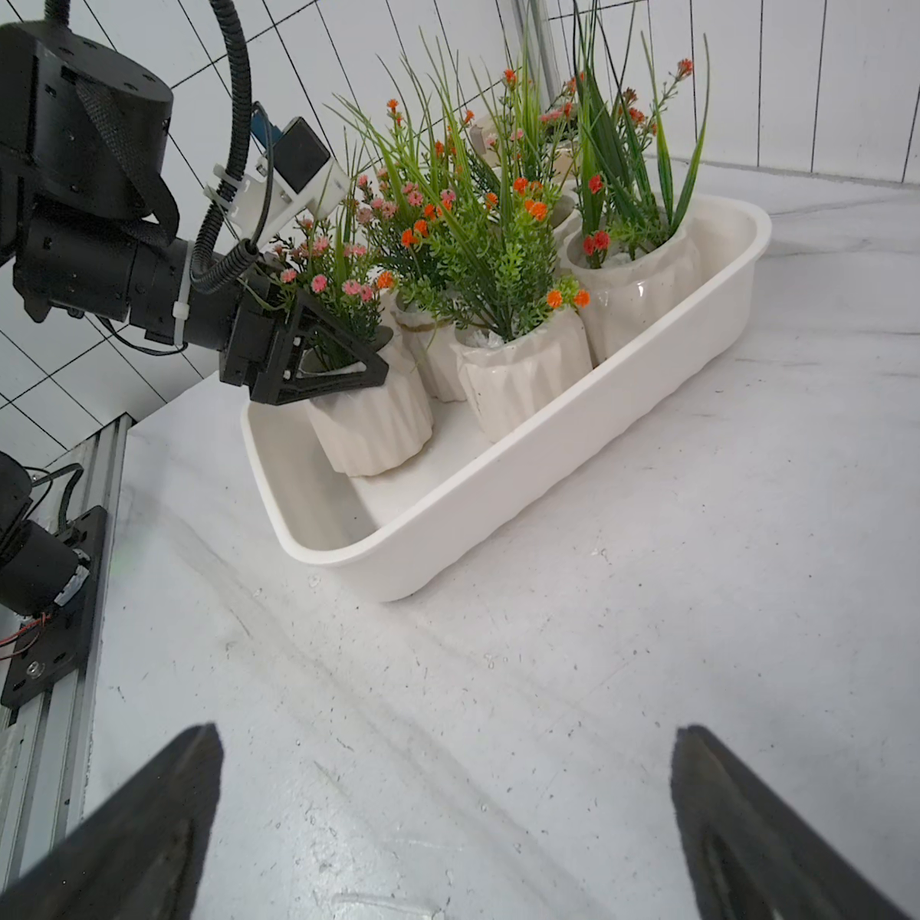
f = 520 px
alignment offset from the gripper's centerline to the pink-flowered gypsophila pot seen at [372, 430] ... left by 5.4 centimetres, down by 6.1 centimetres
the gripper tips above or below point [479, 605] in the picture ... below
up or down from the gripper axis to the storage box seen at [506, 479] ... down
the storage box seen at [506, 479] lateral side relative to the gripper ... right
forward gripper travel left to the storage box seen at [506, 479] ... 18.8 centimetres
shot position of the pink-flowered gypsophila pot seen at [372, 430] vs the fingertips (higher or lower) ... higher
